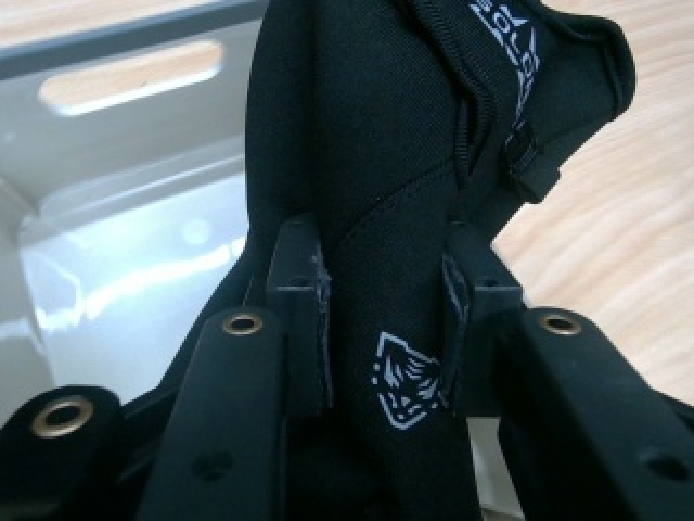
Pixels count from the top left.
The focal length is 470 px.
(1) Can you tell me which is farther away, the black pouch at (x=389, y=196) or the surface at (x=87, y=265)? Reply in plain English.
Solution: Comparing the surface at (x=87, y=265) and the black pouch at (x=389, y=196), the more distant object is the surface at (x=87, y=265).
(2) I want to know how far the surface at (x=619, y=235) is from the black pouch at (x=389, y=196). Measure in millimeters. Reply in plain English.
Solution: The Euclidean distance from the surface at (x=619, y=235) to the black pouch at (x=389, y=196) measures 266 millimeters.
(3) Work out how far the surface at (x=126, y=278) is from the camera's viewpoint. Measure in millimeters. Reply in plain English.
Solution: Measured from the camera, the surface at (x=126, y=278) is 242 millimeters away.
